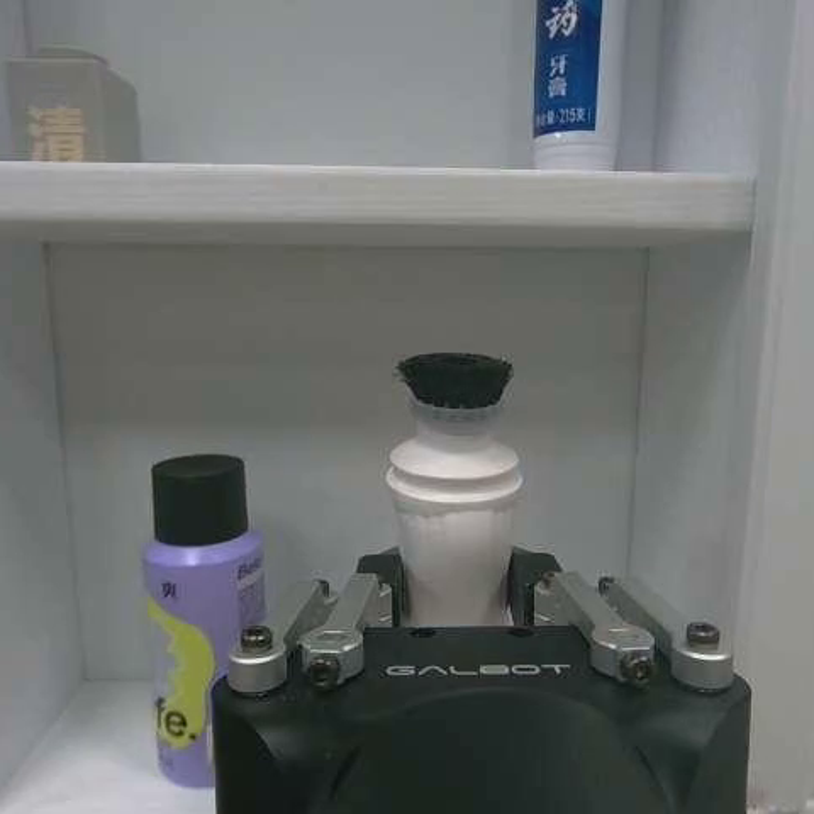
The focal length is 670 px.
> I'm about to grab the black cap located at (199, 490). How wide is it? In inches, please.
1.3 inches
